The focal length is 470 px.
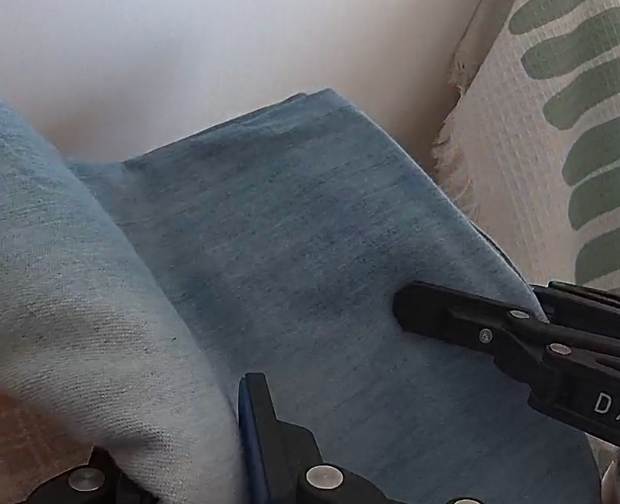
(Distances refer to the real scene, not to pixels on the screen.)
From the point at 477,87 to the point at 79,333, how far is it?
0.380 m

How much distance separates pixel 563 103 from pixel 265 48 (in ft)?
0.810

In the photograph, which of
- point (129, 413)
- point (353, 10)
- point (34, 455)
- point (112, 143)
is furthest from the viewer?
point (353, 10)

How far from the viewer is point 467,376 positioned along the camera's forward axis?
0.560ft

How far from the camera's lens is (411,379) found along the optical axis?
17.1 centimetres

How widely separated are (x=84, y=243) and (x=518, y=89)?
14.17 inches

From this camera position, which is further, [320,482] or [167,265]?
[167,265]

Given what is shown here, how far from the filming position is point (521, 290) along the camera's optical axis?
6.70 inches

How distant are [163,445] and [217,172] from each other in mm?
135

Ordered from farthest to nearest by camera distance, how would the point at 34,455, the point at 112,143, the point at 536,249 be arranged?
the point at 536,249
the point at 112,143
the point at 34,455

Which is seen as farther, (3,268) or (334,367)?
(334,367)

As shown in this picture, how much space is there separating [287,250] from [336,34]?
0.191 metres

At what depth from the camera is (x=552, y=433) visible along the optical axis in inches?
6.30

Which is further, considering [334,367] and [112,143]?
[112,143]

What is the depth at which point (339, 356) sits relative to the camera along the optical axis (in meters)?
0.172

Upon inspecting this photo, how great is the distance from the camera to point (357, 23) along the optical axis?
306 millimetres

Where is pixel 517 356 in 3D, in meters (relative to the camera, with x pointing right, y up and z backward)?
(0.067, -0.031, -0.137)

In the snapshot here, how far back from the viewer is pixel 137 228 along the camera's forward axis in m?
0.179

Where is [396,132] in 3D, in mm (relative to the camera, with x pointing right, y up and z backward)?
(86, 113, -442)

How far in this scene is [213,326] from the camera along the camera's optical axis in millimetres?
170

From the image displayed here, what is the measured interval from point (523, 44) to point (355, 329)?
0.982 feet

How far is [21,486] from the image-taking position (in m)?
0.155

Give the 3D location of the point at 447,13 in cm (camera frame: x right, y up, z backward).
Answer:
(13.1, 20.7, -37.1)
